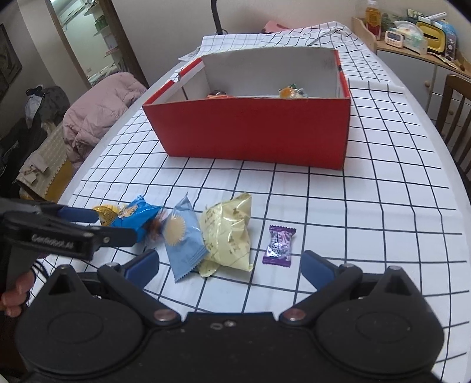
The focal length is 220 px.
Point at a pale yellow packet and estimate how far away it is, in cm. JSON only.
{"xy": [223, 224], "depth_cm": 21.4}
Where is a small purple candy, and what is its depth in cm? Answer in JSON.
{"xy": [278, 250], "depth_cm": 21.5}
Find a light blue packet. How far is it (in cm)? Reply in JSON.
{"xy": [187, 250], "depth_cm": 22.2}
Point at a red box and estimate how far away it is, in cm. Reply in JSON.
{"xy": [255, 125], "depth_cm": 25.1}
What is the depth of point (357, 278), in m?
0.07
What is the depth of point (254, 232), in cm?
24.3
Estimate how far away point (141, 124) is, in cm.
48.1
